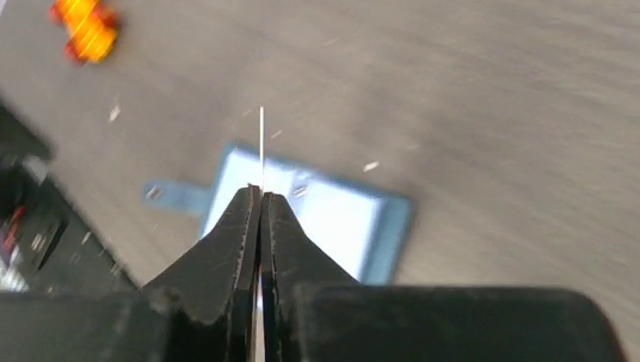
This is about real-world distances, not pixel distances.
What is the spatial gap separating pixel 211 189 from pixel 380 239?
14.9cm

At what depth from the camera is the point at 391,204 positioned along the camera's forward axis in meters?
0.315

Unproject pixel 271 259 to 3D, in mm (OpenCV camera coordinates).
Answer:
(-9, 14, 93)

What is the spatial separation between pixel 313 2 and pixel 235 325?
0.350 meters

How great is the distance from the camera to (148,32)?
0.469m

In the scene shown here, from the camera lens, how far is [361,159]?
341 mm

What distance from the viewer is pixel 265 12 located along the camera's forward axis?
1.313 ft

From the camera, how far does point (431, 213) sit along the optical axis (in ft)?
1.029

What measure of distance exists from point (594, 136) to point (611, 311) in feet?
0.281

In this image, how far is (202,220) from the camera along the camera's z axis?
40.0cm

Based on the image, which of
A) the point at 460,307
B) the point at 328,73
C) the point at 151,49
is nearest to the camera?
the point at 460,307

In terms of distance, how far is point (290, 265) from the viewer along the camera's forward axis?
90 millimetres

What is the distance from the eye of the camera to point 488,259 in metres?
0.295

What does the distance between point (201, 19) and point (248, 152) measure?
0.462 ft

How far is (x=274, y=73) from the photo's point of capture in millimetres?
387

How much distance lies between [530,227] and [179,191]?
0.859 feet

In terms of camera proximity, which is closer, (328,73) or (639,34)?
(639,34)

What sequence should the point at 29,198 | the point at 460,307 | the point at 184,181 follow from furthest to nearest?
the point at 29,198, the point at 184,181, the point at 460,307

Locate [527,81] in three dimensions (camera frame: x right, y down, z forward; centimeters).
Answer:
(11.5, -5.6, 29.6)

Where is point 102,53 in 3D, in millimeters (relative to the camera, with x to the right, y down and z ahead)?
(-216, -126, 484)

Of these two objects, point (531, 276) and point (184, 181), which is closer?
point (531, 276)

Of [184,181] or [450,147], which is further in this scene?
[184,181]

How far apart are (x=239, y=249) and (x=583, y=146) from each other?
23.7 cm
